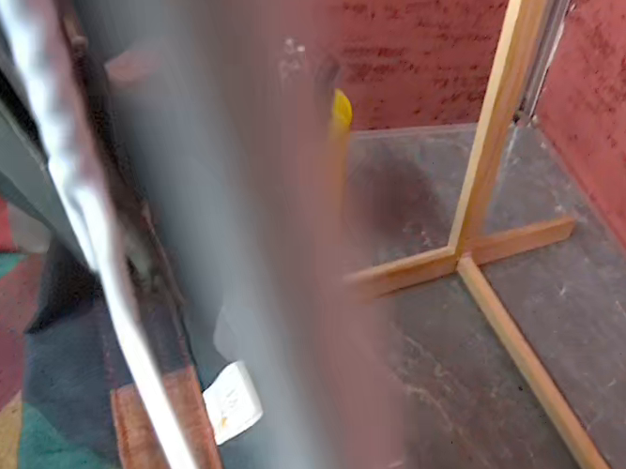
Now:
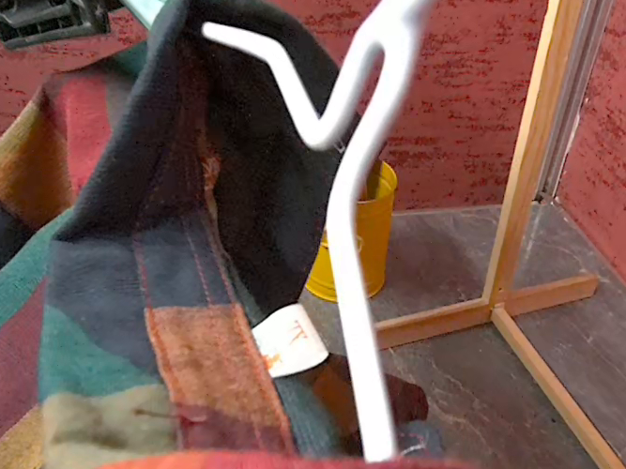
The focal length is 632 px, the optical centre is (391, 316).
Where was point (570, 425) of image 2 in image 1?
[538, 394]
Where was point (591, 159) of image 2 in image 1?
[575, 77]
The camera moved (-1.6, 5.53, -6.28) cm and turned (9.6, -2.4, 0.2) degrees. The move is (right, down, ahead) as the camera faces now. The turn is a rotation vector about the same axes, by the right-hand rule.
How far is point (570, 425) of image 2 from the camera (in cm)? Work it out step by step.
Same point in image 1: (538, 394)
Lens distortion: small, but non-square pixels can throw off triangulation
Depth: about 56.5 cm
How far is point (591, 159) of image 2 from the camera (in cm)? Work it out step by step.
Same point in image 1: (575, 77)
Lens distortion: small, but non-square pixels can throw off triangulation
Depth: about 81.8 cm
